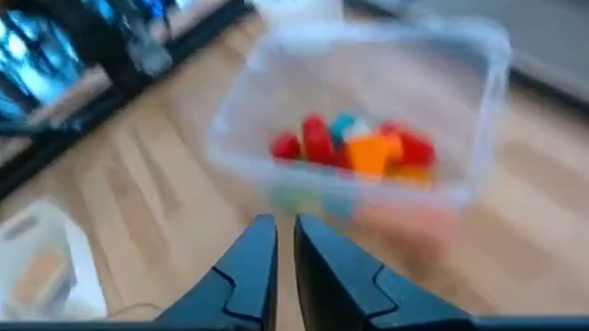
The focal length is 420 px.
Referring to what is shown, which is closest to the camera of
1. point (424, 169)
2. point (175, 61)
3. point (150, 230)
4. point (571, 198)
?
point (571, 198)

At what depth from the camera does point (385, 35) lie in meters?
0.63

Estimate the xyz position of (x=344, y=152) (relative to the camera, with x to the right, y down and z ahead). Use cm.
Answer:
(5.4, -1.4, 47.4)

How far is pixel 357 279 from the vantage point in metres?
0.07

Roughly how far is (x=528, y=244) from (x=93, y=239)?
0.54 meters

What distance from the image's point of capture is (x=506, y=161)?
467 millimetres

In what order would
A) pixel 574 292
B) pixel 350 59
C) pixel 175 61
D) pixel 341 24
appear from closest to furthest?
pixel 574 292
pixel 350 59
pixel 341 24
pixel 175 61

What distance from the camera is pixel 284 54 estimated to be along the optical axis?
26.55 inches

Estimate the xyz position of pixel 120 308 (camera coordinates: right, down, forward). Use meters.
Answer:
(-0.219, 0.181, 0.503)

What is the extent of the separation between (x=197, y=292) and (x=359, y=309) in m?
0.03

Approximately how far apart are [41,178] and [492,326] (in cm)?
80.9

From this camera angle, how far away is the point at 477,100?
1.709 ft

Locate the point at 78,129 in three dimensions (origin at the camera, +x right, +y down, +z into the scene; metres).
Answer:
(-0.390, -0.065, 0.715)

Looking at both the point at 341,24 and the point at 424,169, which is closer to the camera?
the point at 424,169

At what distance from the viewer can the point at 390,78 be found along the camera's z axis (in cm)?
58.2

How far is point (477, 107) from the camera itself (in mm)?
515

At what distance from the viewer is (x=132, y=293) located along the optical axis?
1.672 ft

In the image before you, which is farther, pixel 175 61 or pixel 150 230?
pixel 175 61

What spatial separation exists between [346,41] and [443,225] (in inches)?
13.04

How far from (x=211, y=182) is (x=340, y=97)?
8.45 inches

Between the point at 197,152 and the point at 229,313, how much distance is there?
571 mm

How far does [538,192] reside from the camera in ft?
1.45
